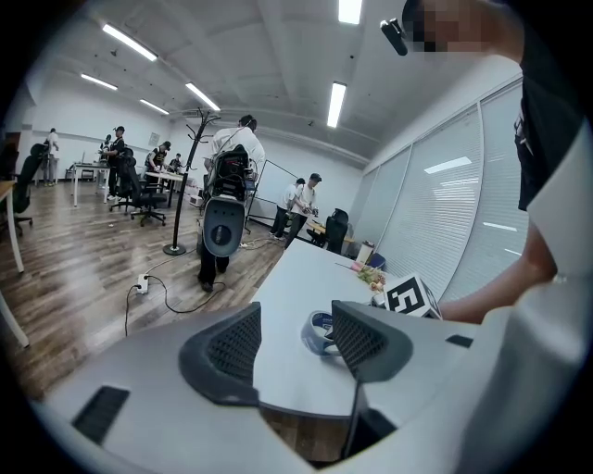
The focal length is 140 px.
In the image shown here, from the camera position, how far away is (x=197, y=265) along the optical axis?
4.617 feet

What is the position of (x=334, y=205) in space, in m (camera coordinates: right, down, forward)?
(1.023, -0.853, 3.746)

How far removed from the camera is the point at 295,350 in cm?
22.9

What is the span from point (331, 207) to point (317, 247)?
2.961 m

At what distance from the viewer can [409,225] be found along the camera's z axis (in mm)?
1191

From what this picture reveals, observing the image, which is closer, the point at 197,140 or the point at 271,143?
the point at 197,140

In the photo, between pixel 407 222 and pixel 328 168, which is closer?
pixel 407 222

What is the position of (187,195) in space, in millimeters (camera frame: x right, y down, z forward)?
(-3537, -1319, 3719)

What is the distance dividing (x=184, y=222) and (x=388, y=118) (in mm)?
4686

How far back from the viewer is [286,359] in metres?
0.204

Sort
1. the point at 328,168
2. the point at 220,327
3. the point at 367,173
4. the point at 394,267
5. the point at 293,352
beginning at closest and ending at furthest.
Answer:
the point at 220,327, the point at 293,352, the point at 394,267, the point at 367,173, the point at 328,168

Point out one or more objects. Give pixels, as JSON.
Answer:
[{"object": "roll", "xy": [317, 332]}]

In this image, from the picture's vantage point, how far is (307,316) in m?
0.336

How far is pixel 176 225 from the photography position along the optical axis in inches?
53.26

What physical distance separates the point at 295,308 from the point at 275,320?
7.6 centimetres

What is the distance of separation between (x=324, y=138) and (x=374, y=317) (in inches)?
170.11

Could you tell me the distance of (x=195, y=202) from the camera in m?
3.423

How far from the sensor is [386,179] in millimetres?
1962
